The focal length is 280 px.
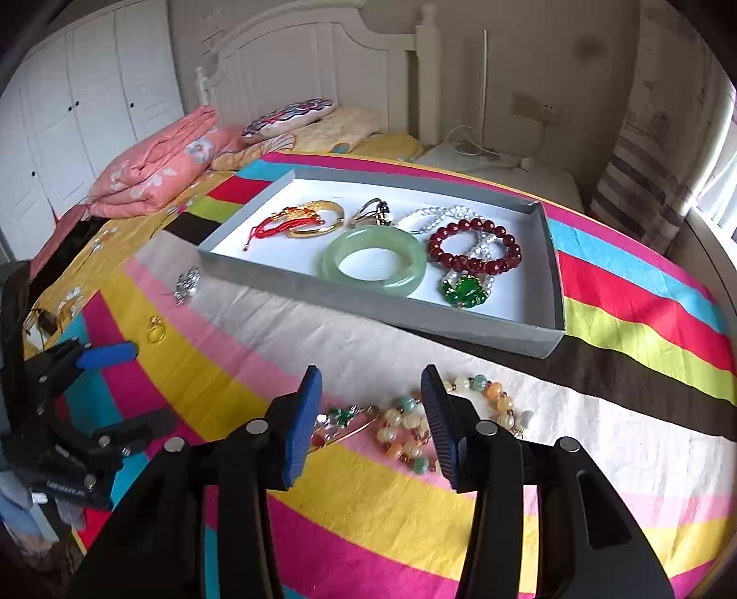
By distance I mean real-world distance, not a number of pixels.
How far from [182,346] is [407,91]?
3.603 feet

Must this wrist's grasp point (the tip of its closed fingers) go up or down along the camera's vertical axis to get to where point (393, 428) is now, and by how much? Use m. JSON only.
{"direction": "down", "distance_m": 0.030}

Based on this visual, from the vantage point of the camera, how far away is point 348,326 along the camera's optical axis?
193mm

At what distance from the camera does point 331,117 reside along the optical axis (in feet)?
2.90

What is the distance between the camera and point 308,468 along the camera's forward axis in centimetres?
13.1

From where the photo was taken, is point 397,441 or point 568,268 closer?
point 397,441

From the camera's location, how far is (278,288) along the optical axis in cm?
20.7

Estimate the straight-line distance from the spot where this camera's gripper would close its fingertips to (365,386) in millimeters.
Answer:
36

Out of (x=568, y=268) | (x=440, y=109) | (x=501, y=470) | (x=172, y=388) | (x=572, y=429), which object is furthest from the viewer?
(x=440, y=109)

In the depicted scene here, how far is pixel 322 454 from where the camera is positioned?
13.7 cm

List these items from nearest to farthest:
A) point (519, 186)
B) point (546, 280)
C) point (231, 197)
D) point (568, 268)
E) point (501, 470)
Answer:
point (501, 470)
point (546, 280)
point (568, 268)
point (231, 197)
point (519, 186)

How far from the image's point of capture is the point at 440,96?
2.672ft

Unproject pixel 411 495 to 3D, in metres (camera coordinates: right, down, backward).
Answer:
(0.021, 0.097, -0.119)

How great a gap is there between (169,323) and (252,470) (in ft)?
0.69

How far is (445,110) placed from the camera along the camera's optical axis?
2.797 feet

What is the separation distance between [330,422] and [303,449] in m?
0.07

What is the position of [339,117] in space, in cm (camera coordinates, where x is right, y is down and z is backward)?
(-11.3, -69.3, -88.5)

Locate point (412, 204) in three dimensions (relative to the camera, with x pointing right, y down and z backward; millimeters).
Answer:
(45, -106, -288)

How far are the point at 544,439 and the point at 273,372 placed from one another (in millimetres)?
173

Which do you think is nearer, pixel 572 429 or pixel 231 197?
pixel 572 429

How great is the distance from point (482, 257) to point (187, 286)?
26.6cm

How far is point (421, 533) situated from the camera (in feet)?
0.34

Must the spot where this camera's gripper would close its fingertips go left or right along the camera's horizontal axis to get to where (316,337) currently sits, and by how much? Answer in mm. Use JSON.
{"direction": "left", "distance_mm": 37}

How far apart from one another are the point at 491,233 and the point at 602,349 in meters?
0.14

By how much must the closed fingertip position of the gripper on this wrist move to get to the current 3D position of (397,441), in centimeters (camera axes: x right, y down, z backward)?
(1.3, 3.6, -0.8)

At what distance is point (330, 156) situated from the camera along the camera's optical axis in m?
0.42
